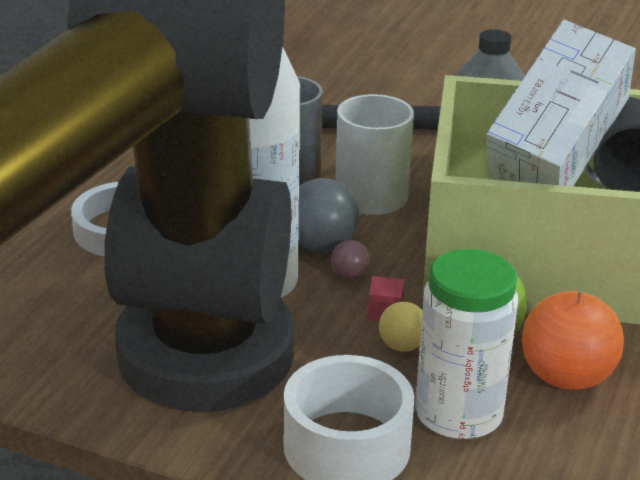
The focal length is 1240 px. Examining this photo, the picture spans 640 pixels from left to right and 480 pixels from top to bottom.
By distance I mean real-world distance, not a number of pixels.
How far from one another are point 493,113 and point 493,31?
0.09 metres

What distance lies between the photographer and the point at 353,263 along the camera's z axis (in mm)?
1064

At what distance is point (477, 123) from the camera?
1.17m

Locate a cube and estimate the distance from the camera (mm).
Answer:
(383, 295), 1020 mm

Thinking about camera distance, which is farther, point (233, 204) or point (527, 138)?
point (527, 138)

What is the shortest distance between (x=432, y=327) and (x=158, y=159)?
223 mm

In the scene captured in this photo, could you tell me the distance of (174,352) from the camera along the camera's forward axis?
0.94m

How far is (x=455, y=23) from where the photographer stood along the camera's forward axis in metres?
1.57

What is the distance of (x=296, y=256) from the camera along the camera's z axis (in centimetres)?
106.2

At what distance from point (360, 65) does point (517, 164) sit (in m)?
0.49

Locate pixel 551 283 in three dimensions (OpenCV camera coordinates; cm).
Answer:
(19.2, 3.6, 102.8)

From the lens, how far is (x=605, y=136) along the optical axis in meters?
1.05

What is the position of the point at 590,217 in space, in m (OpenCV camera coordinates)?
(0.216, -0.018, 0.990)

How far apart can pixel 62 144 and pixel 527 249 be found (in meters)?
0.44

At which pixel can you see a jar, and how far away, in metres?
(466, 343), 0.859 metres

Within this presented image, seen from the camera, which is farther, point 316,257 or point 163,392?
point 316,257

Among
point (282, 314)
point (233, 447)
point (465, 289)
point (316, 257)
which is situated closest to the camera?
point (465, 289)

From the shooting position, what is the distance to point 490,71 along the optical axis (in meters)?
1.18

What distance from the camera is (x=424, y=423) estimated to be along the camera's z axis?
917 millimetres
